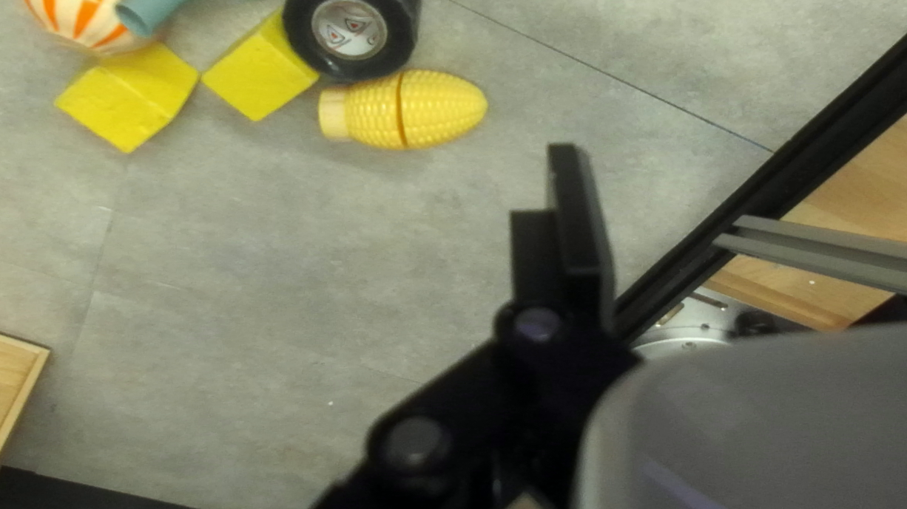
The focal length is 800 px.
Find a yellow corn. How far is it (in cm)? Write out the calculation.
Position in the image: (404, 111)
Edge pixels: (318, 109), (487, 109)
Span in the image = 487 - 318 = 169 px
True span ≈ 8.0 cm
Depth = focal length * true span / span in the image = 800 * 8.0 / 169 = 37.9 cm
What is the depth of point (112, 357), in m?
0.59
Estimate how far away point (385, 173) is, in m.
0.44
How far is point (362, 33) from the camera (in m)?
0.34
